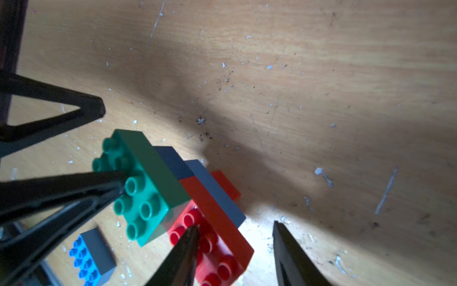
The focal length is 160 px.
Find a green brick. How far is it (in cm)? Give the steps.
Position in the image: (153, 203)
Edge pixels: (104, 139), (167, 229)
Apparent span = sqrt((167 - 104)**2 + (229 - 139)**2) = 110 px
Actual span ~ 6.1 cm
Distance = focal length * actual span / apparent span = 160 * 6.1 / 110 = 8.9 cm
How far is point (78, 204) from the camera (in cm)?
8.3
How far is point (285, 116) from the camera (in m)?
0.133
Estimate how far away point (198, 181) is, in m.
0.109
